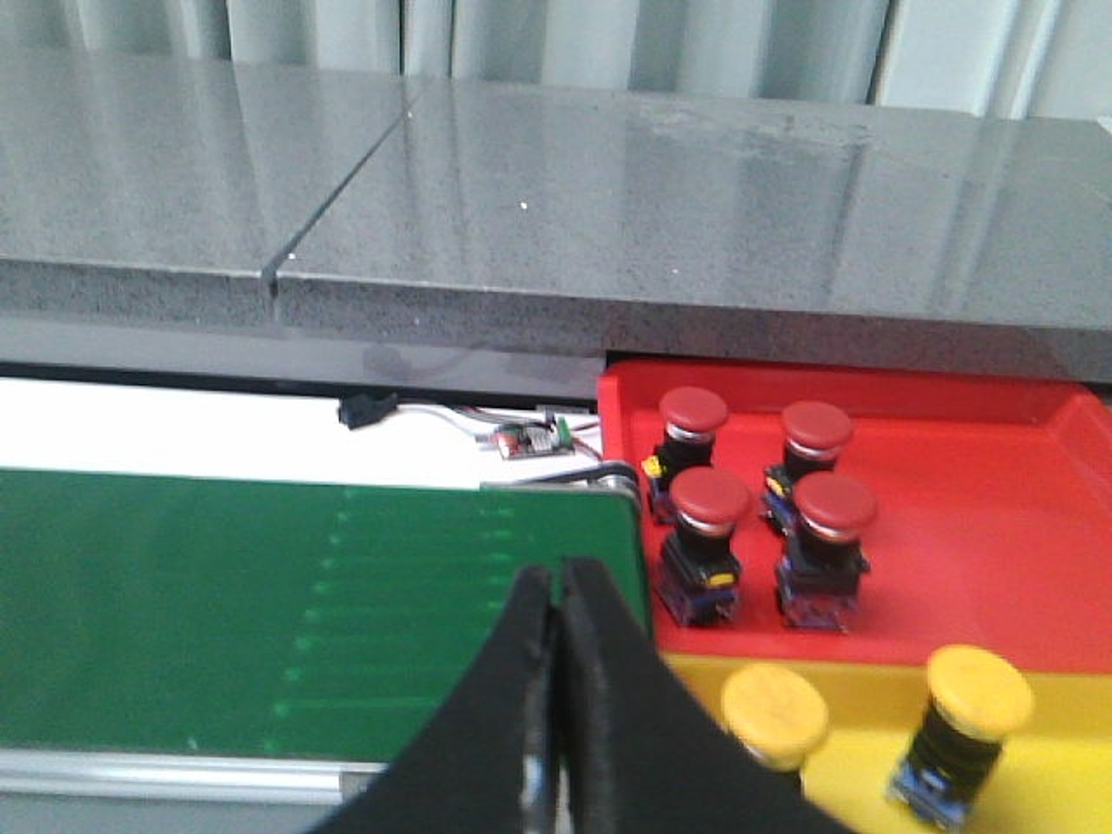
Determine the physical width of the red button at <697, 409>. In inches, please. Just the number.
1.4
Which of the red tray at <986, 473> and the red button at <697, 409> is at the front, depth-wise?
red button
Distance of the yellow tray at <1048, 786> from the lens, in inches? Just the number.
14.5
